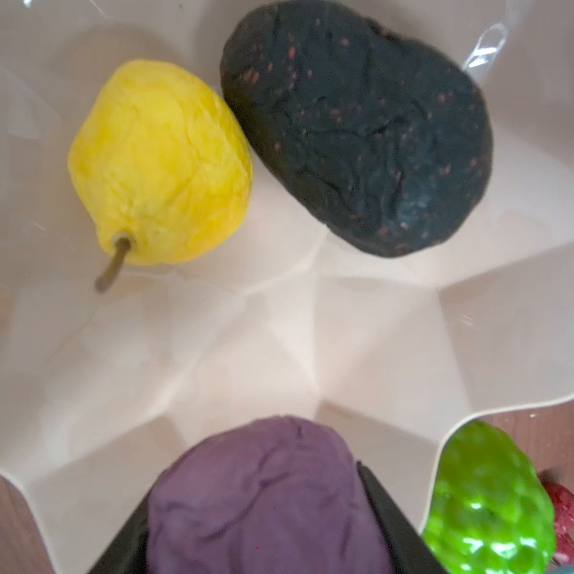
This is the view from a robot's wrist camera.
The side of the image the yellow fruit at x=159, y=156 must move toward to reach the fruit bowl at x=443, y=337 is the right.
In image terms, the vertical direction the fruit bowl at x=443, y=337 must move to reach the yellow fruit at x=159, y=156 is up.
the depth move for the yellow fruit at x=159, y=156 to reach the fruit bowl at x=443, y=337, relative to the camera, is farther
